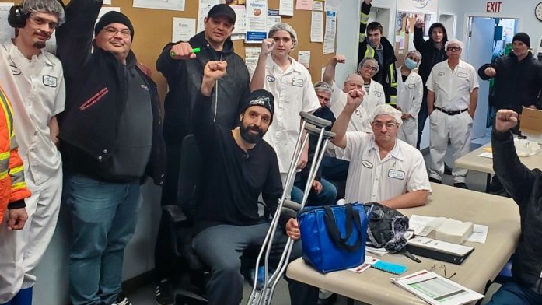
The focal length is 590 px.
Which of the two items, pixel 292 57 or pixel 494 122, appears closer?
pixel 494 122

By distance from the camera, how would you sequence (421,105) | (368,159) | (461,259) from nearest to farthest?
(461,259), (368,159), (421,105)

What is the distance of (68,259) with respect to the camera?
10.6ft

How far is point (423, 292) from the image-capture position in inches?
84.6

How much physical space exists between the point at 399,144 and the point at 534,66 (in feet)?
11.4

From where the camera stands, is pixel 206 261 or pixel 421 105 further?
pixel 421 105

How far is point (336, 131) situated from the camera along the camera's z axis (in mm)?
3625

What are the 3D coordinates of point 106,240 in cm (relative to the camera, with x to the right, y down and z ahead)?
(-86, 46, 314)

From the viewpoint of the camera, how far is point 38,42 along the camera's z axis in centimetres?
263

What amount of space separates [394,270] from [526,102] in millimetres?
4543

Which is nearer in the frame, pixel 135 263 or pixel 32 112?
pixel 32 112

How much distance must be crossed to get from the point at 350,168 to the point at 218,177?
0.90m

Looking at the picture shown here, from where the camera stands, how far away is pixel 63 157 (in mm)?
2958

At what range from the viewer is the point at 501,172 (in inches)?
115

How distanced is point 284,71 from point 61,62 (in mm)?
1648

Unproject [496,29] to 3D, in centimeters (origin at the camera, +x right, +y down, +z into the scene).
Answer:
(377, -205, 978)

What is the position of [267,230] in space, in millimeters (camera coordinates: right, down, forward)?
(-20, 412, 3146)

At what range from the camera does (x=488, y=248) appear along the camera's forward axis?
2.66 m

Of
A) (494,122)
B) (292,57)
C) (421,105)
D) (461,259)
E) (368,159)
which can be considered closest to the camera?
(461,259)

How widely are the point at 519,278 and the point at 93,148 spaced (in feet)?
7.04

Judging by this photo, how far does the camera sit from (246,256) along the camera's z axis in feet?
10.1

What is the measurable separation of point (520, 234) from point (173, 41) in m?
2.26

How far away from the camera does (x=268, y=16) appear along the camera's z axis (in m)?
4.44
